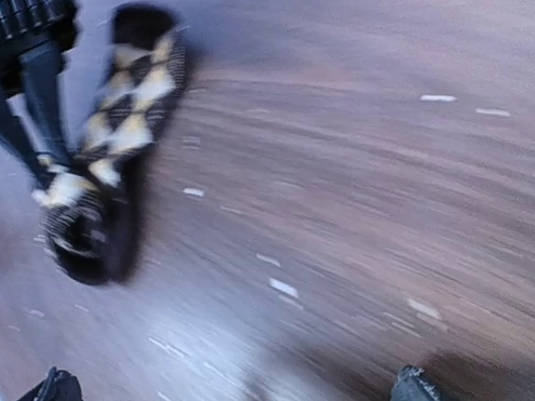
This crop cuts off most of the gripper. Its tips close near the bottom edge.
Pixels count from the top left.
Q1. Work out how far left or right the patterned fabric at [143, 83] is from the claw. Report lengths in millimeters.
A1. Left 53 millimeters

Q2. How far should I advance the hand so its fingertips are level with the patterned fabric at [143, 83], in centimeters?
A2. 15.1 centimeters

